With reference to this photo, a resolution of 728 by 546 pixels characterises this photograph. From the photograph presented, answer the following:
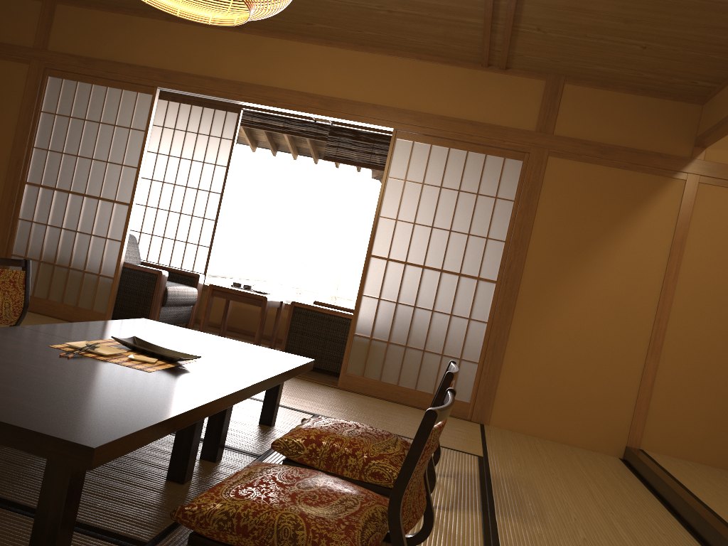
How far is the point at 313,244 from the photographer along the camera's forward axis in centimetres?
1267

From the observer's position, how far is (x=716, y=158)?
423 cm

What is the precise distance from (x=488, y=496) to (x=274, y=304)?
317 cm

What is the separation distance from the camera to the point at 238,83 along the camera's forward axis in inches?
188

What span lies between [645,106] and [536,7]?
1.31m

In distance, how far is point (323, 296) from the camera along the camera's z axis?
11.1 metres

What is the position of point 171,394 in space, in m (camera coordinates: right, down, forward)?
(-0.60, 0.34, 1.96)

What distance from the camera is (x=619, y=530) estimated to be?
2733 mm

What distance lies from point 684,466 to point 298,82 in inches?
147

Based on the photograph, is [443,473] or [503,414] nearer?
[443,473]

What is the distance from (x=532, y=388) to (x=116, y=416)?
3.34 meters

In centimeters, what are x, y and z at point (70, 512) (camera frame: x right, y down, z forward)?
(-71, 55, 152)

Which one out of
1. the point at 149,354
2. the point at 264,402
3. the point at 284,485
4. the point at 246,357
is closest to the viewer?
the point at 284,485

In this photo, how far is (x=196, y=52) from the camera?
15.9ft

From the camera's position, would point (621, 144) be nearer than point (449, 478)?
No

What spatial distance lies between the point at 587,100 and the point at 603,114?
0.15 meters

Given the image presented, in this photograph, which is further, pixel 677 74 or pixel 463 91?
pixel 463 91

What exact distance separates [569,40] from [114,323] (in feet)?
10.0

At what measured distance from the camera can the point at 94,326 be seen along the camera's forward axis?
288 cm

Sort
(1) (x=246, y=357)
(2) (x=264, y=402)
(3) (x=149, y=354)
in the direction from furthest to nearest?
1. (2) (x=264, y=402)
2. (1) (x=246, y=357)
3. (3) (x=149, y=354)

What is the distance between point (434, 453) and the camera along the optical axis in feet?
9.64

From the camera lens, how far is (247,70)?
4.79m

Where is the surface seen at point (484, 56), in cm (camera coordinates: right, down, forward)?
(82, -156, 429)
